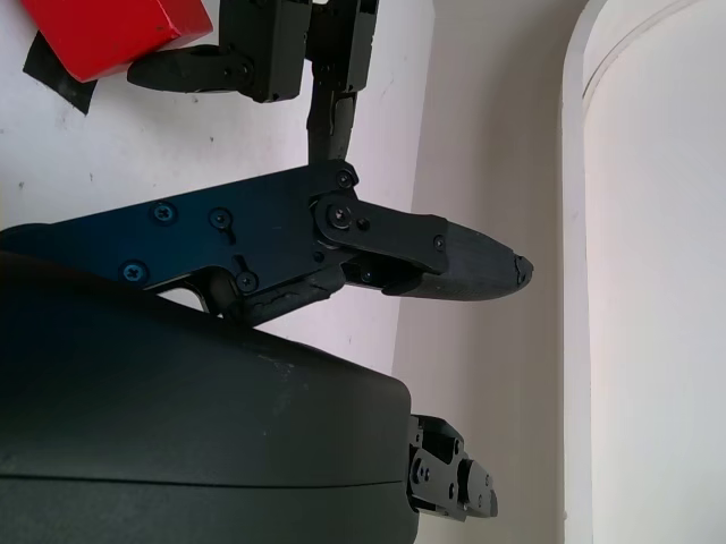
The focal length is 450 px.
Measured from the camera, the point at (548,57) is 94 centimeters away.
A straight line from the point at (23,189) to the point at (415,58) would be 78 centimeters long.
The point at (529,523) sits 72 centimeters from the camera.
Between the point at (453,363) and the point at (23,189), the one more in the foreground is the point at (23,189).
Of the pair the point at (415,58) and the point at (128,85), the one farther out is the point at (415,58).
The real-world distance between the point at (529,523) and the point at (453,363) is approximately 28 centimeters.
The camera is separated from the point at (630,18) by 87 centimeters.
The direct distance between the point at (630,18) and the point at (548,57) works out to 16 centimeters.
